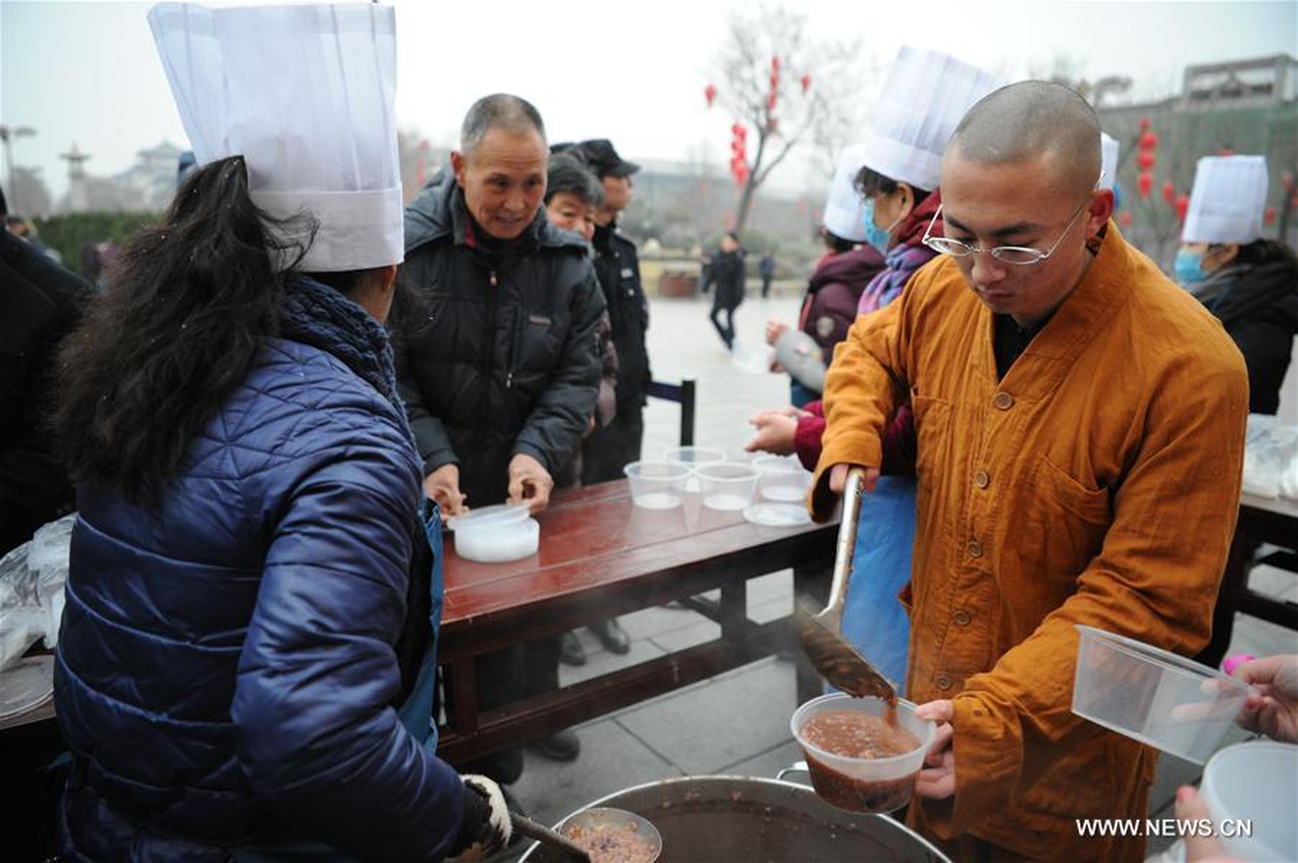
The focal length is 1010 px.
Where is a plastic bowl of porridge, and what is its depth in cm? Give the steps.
Pixel: (863, 751)
Edges: (791, 723), (917, 772)
Size in pixels = √((917 − 791)² + (772 − 723)²) = 135 px
Real size ≈ 12.2 cm
Depth = focal length × real size / size in pixels = 1010 × 12.2 / 135 = 91.3 cm
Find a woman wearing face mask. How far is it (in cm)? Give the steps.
Pixel: (896, 237)
Edges: (857, 648), (917, 51)
Size in pixels = √((917 − 857)² + (648 − 51)²) = 600 px
Real size ≈ 86.7 cm
Depth = focal length × real size / size in pixels = 1010 × 86.7 / 600 = 145.9 cm
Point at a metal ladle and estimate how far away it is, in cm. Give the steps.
Pixel: (831, 618)
Edges: (842, 690), (848, 471)
Size in pixels = √((848 − 842)² + (690 − 471)²) = 219 px
Real size ≈ 20.7 cm
Depth = focal length × real size / size in pixels = 1010 × 20.7 / 219 = 95.5 cm
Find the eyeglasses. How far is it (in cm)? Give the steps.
Pixel: (997, 250)
Edges: (925, 244), (1066, 235)
Size in pixels = √((1066 − 925)² + (244 − 235)²) = 141 px
Real size ≈ 12.9 cm
Depth = focal length × real size / size in pixels = 1010 × 12.9 / 141 = 92.4 cm
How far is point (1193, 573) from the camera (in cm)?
87.6
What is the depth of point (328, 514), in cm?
69.1
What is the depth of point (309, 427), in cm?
72.5
